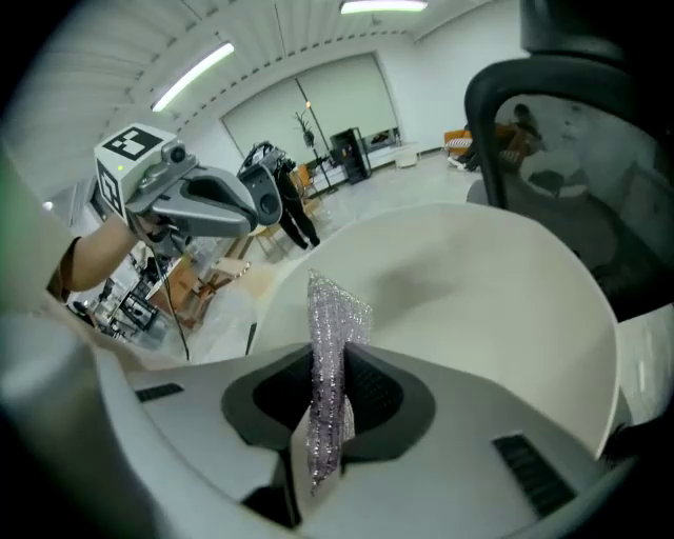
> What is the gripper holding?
A sparkly, silvery-purple piece of material
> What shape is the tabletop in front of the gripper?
Rounded
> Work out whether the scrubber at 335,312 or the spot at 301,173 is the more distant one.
The spot at 301,173.
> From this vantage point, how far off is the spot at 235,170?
Approximately 2.9 metres.
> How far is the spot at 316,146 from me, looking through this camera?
Approximately 2.9 metres.
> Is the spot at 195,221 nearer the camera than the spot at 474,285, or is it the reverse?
The spot at 195,221.
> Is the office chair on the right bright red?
No, it's black
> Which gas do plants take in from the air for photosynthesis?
Carbon dioxide
